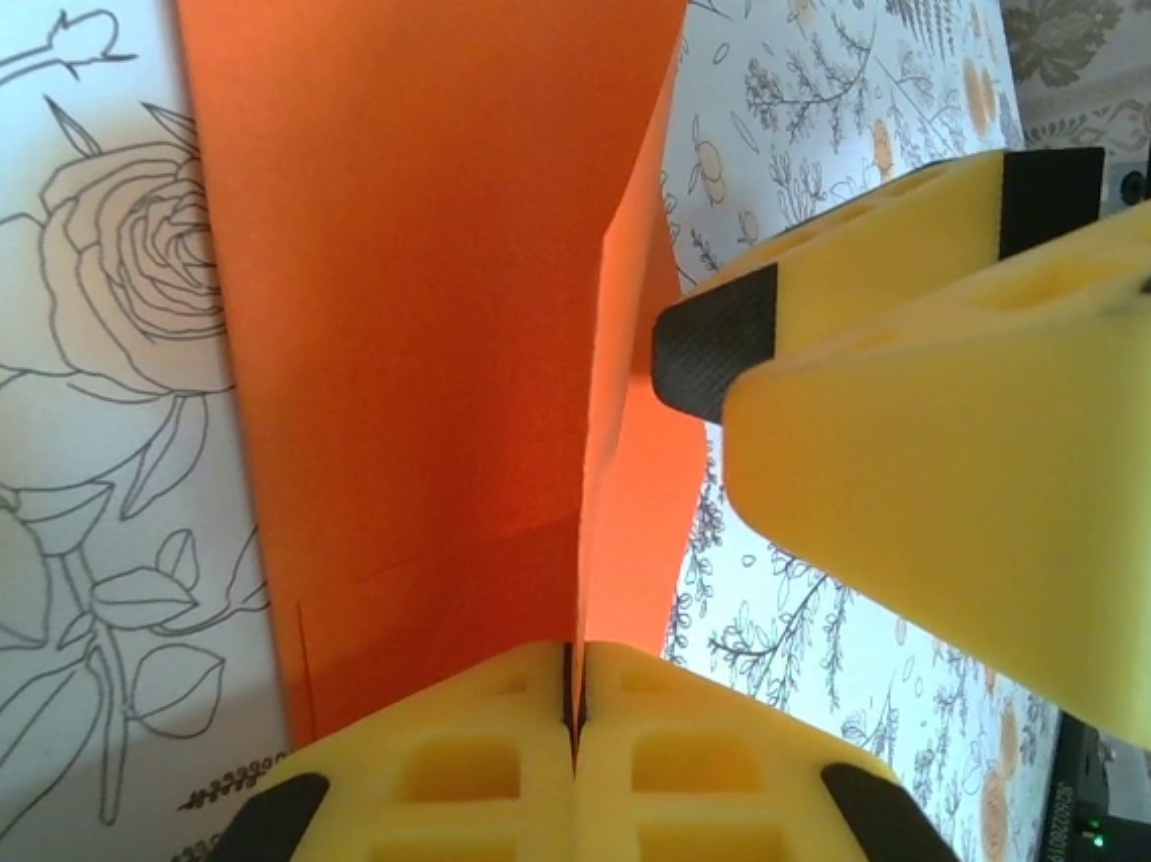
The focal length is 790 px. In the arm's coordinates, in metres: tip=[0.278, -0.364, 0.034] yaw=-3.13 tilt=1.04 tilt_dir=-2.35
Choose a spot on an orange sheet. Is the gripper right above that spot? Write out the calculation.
Orange sheet: at (433, 87)
Going straight down, the gripper lands at: (573, 680)
Offset right in the image ≈ -0.017 m
Offset up in the image ≈ 0.074 m
Image right, in the arm's axes = (cos(yaw), sin(yaw)) = (cos(-3.13), sin(-3.13)) = (-1.000, -0.012)
Image up, in the arm's axes = (-sin(yaw), cos(yaw)) = (0.012, -1.000)
Move = offset right × image right + offset up × image up = -0.017 × (-1.000, -0.012) + 0.074 × (0.012, -1.000) = (0.018, -0.074) m
Goal = tip + move = (0.278, -0.364) + (0.018, -0.074) = (0.296, -0.438) m
Length of the move = √(0.018² + (-0.074)²) = 0.076 m
Lined up (within 0.02 m)? 0.076 ≥ 0.02, so no
